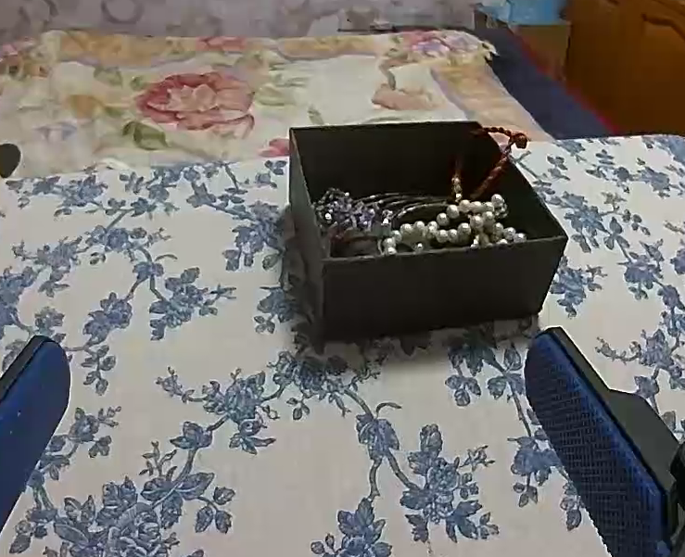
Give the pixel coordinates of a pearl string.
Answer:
(463, 221)

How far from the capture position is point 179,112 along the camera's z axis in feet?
3.53

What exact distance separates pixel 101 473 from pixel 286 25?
210.8cm

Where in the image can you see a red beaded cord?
(490, 164)

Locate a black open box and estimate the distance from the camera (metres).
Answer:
[430, 280], 0.273 metres

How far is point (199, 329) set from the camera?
0.29 m

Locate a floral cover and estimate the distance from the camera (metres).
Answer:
(245, 94), 1.150 metres

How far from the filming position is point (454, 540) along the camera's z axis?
8.49 inches

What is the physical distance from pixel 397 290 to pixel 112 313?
0.500ft

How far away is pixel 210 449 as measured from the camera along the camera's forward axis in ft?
0.79

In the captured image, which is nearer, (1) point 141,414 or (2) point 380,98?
(1) point 141,414

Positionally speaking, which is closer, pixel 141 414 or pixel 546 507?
pixel 546 507

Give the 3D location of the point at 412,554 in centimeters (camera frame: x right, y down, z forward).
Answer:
(2.9, 11.2, 21.0)

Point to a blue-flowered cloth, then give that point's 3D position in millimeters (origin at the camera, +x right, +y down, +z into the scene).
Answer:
(263,493), at (-31, 91, 227)

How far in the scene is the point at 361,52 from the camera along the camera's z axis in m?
1.36

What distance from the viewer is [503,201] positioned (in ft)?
1.09

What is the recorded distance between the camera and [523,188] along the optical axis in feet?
1.03

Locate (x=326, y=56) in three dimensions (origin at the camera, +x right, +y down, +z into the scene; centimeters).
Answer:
(-3.5, -54.5, 133.0)

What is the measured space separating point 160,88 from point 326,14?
113.2 cm

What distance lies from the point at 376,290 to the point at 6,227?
0.833 feet

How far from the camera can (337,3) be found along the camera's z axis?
79.82 inches

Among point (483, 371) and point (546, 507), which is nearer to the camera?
point (546, 507)
